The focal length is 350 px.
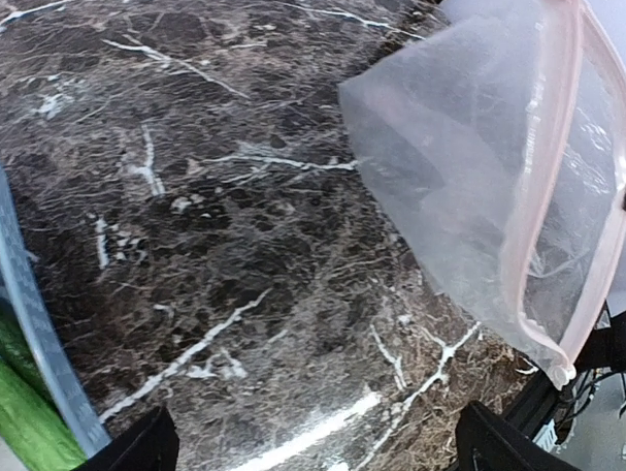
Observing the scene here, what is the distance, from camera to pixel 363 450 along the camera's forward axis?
10.37 inches

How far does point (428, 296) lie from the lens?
0.34m

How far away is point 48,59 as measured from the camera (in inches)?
9.80

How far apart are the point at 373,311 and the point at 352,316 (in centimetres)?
2.3

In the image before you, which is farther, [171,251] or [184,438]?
[171,251]

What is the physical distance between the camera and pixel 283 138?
329 millimetres

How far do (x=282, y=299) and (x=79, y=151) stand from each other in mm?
210

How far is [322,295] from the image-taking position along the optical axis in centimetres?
29.5

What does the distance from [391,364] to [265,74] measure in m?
0.31

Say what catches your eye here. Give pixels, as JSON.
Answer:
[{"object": "pale pink zipper", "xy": [540, 156]}]

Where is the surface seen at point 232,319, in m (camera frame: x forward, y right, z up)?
(0.258, -0.061, -0.063)

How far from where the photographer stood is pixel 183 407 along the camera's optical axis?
22.1cm

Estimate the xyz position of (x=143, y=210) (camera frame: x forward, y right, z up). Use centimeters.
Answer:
(25.4, -13.2, 2.0)

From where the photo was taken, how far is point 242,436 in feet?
0.76

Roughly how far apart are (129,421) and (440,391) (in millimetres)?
282

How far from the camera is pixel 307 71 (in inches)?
14.72

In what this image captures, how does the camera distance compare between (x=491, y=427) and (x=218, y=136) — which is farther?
(x=218, y=136)

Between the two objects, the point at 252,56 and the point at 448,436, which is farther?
the point at 252,56
